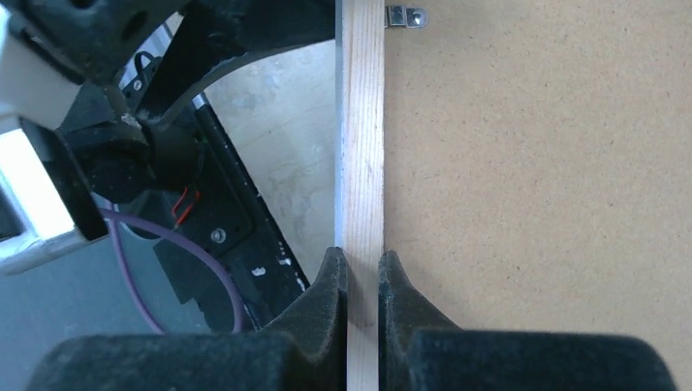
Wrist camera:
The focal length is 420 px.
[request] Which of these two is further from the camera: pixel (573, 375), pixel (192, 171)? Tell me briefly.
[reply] pixel (192, 171)
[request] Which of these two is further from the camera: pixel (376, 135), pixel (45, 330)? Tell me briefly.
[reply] pixel (45, 330)
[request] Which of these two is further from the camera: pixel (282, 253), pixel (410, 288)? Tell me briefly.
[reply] pixel (282, 253)
